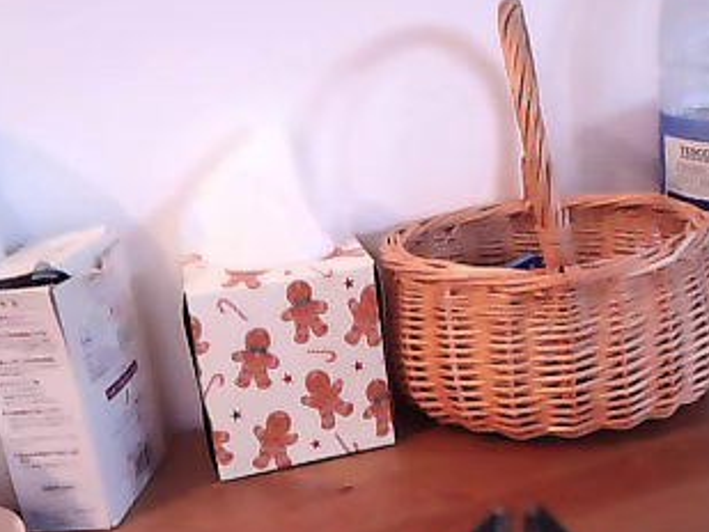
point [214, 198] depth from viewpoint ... 67 centimetres
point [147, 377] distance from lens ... 68 centimetres
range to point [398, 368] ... 67 centimetres
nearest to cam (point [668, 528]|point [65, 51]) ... point [668, 528]
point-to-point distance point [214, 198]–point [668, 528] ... 34 centimetres
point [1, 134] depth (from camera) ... 65 centimetres
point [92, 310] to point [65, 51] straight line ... 16 centimetres
